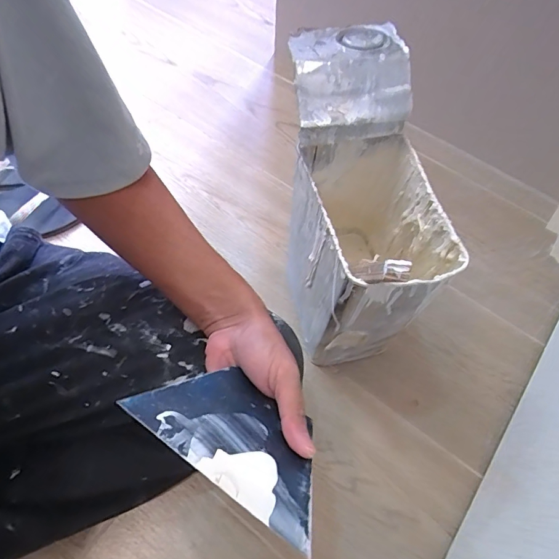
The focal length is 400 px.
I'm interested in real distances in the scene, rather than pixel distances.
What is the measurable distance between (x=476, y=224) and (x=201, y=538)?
55.2cm

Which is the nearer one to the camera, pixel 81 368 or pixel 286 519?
pixel 286 519

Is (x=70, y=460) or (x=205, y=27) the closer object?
(x=70, y=460)

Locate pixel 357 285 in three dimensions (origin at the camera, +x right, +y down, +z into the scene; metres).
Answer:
(0.061, 0.005, 0.313)

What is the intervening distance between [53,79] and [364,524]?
503 millimetres

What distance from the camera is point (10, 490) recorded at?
390mm

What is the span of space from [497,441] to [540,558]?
189 millimetres

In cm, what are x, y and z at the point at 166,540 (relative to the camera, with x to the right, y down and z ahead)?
(-12.2, 28.2, 43.7)

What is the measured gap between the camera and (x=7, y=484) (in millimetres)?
390

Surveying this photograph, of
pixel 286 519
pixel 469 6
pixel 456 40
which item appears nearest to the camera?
pixel 286 519

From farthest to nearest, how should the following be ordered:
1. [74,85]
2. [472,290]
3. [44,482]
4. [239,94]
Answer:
[239,94]
[472,290]
[44,482]
[74,85]

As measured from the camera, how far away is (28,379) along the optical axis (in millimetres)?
348

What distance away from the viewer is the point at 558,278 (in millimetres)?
572

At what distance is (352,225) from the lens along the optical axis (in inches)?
20.58

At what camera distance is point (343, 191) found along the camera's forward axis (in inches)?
17.97

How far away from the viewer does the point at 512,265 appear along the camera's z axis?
576 millimetres

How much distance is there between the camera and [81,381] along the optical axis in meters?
0.359

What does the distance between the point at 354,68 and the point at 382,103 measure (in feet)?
0.121

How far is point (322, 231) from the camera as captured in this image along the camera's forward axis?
352 millimetres

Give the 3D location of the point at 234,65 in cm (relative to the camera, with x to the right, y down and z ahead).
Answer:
(-8.2, -38.9, 73.5)

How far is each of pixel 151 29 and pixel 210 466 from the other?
77.7cm

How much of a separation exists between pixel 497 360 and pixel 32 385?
1.704 feet

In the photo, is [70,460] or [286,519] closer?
[286,519]
